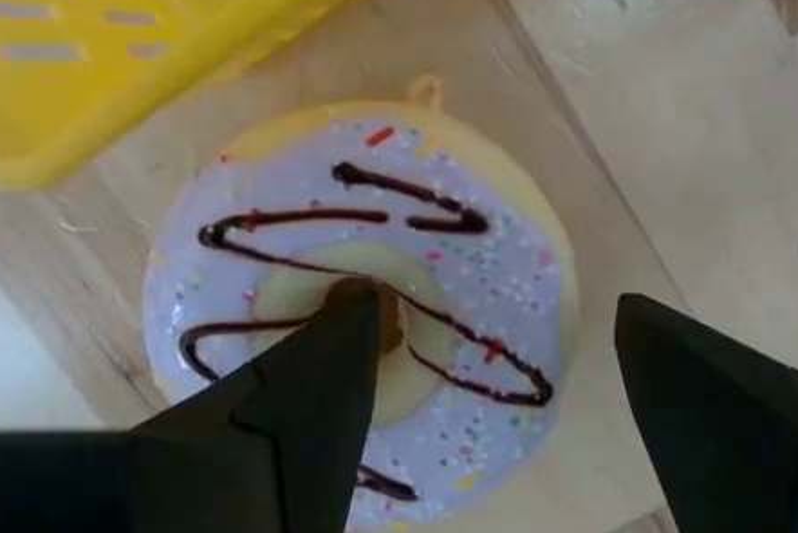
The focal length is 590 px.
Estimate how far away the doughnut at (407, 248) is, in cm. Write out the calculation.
True size ~ 7.6 cm
Edges: (222, 152), (518, 466)
Size in pixels = sqrt((518 - 222)**2 + (466 - 152)**2) = 432 px
Distance = focal length * true size / size in pixels = 590 * 7.6 / 432 = 10.4 cm
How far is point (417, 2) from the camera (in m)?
0.118
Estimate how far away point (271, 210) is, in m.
0.098
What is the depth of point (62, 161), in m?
0.081
